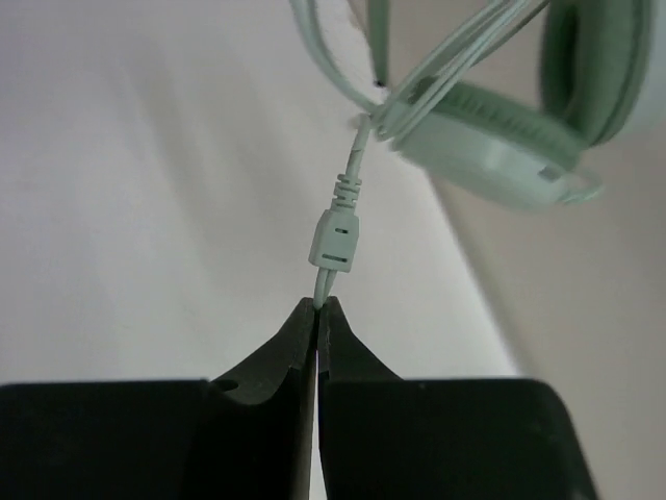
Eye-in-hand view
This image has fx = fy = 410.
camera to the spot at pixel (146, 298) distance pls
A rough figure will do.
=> 17 in.
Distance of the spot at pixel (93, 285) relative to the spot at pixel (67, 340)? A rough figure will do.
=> 2 in.
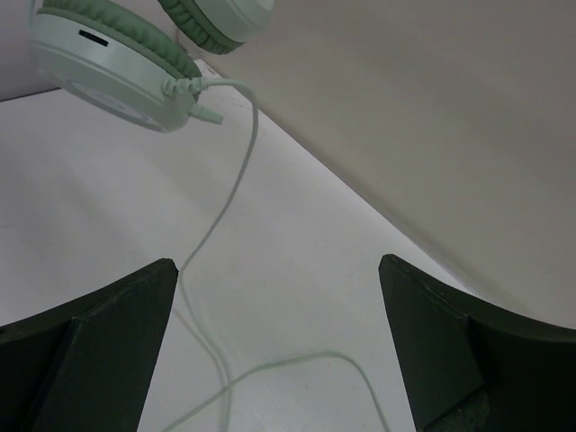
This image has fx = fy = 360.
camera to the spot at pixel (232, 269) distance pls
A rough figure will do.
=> 22 in.
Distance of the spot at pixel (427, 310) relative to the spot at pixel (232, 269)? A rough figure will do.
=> 18 in.
